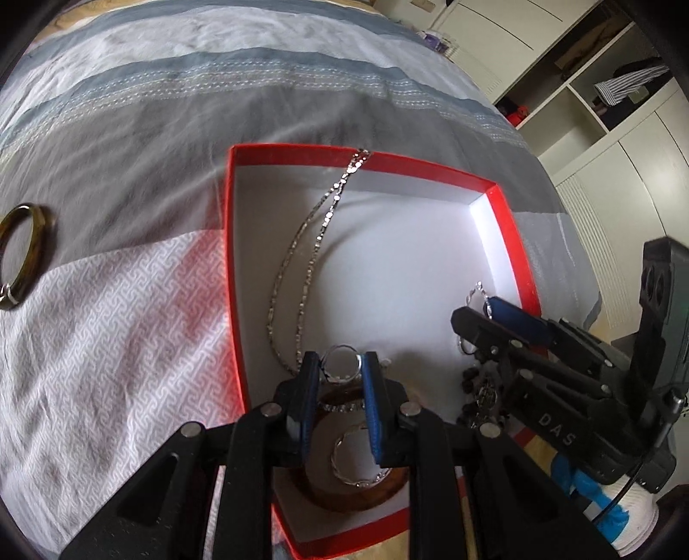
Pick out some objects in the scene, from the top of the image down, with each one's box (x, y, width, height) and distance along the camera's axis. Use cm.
1. red object: [506, 106, 23, 21], 96.9 cm
2. red and white box: [225, 144, 315, 414], 17.5 cm
3. brown bangle: [290, 386, 118, 127], 11.3 cm

